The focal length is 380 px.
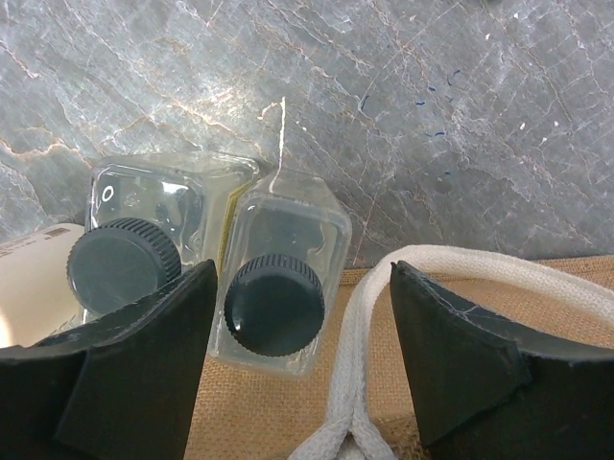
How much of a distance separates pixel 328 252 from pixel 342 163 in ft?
0.550

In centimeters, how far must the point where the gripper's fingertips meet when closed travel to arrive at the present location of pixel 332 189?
15.9

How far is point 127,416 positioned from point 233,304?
0.176ft

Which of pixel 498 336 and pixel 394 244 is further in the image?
pixel 394 244

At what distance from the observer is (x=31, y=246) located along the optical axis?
23.9 cm

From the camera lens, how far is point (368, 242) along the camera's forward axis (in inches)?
12.19

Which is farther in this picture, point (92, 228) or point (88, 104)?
point (88, 104)

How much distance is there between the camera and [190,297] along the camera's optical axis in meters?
0.116

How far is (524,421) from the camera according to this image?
63 mm

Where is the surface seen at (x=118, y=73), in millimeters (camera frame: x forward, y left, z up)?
(277, 141, 118)

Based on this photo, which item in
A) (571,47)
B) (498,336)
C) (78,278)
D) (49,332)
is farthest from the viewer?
(571,47)

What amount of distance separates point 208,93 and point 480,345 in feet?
0.873

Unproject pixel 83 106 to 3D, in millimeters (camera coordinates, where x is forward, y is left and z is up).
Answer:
(282, 170, 95)

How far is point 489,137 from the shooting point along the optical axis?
11.48 inches

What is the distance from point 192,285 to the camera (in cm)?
12.0

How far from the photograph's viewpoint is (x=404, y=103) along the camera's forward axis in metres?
0.285

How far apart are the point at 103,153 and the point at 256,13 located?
158 mm

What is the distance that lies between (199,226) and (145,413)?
6.8cm

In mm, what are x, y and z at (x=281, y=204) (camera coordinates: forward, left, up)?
(139, 9, 10)

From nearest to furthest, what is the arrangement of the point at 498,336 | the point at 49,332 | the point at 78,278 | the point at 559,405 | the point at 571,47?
the point at 559,405 < the point at 498,336 < the point at 78,278 < the point at 49,332 < the point at 571,47

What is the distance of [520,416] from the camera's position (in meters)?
0.063

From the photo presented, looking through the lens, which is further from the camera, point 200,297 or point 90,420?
point 200,297

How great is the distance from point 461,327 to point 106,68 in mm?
302

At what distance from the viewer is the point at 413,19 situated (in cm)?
27.2

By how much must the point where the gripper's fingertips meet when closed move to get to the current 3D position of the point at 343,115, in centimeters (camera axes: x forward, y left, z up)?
(13.7, -3.0, 10.6)

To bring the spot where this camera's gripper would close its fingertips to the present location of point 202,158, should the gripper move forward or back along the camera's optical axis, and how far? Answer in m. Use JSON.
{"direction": "forward", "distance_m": 0.124}

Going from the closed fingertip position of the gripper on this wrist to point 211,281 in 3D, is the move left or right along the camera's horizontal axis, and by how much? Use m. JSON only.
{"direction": "left", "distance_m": 0.034}
